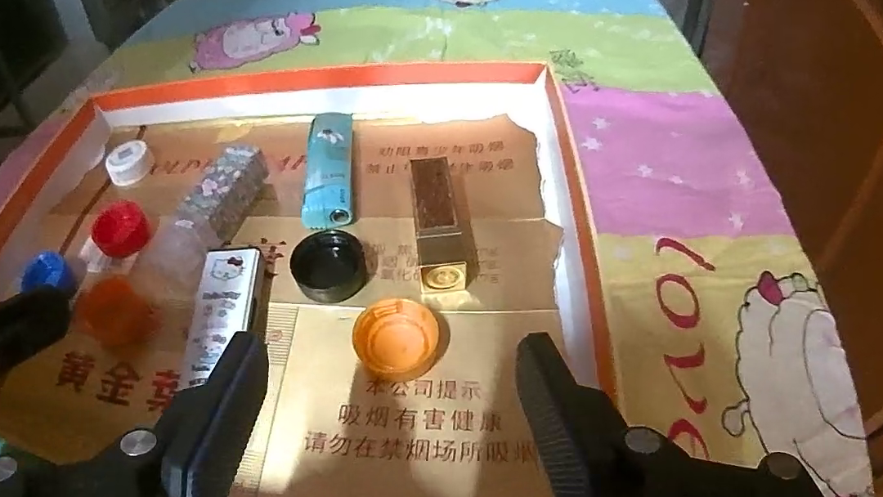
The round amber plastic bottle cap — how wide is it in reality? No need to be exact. 3 centimetres
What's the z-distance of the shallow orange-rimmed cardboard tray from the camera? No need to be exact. 18 centimetres
